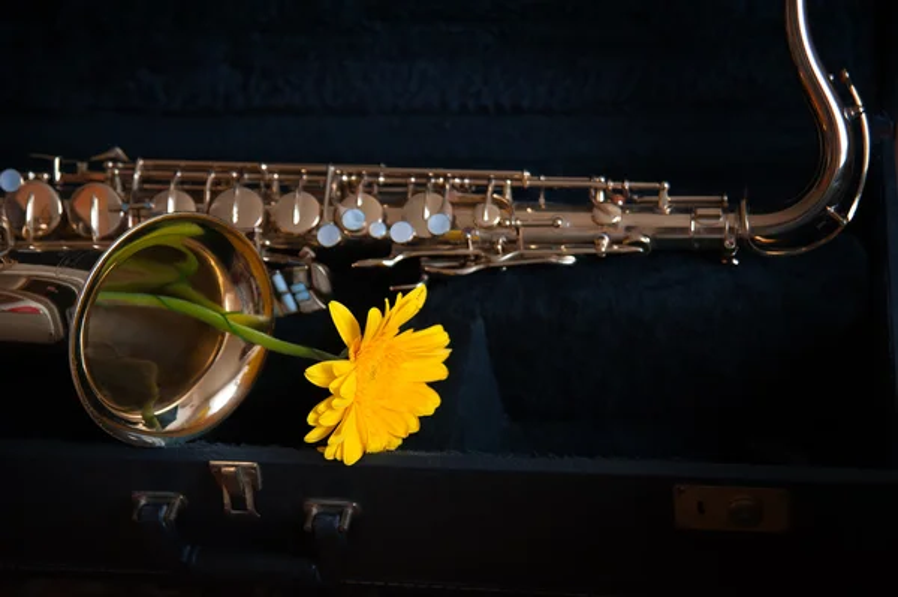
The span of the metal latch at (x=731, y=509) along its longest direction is 2.4 inches.
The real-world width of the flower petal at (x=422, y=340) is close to 0.5 inches.
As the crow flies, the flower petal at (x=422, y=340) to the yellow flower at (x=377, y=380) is 1.4 inches.
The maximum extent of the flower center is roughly 1.3 inches.
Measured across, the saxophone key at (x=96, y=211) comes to 1.5 inches.
